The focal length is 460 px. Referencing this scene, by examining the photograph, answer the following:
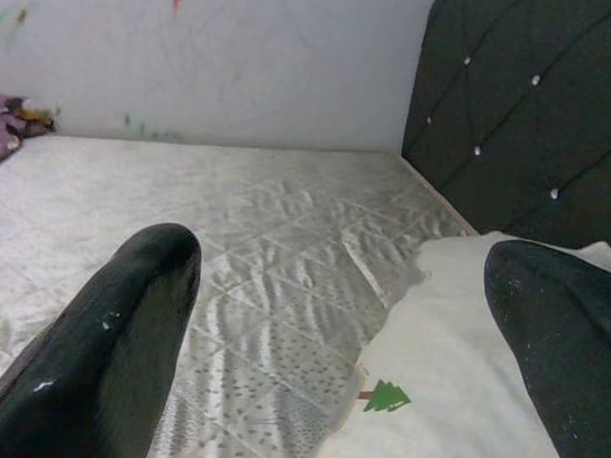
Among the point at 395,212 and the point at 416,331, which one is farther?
the point at 395,212

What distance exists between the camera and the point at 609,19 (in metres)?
0.728

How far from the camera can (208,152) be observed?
132.2 centimetres

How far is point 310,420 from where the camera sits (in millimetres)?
565

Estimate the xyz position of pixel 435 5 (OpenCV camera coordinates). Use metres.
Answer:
(0.365, -0.631, 1.266)

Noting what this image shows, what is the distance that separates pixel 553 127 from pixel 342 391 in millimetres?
610

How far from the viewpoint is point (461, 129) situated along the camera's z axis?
1.118 metres

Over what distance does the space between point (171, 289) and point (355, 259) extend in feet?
2.720

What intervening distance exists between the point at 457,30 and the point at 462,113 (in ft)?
0.717

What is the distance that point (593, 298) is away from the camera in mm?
71

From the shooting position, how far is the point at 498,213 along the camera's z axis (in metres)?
0.973

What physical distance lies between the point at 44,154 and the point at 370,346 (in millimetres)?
1028

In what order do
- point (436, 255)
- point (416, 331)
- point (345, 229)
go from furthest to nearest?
point (345, 229) > point (436, 255) > point (416, 331)

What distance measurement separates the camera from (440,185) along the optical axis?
3.959 ft

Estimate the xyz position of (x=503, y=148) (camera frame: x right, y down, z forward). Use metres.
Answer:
(0.422, -0.171, 0.958)

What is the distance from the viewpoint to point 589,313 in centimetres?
6.9

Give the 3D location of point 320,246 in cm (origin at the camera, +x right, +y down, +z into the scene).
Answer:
(3.2, 3.6, 93.7)

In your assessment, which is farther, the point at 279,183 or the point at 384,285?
the point at 279,183

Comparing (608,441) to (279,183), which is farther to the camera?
(279,183)

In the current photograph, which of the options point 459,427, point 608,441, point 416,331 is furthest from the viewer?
point 416,331

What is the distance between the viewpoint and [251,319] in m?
0.715

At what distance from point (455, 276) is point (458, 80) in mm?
704

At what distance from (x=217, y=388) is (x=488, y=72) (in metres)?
0.874
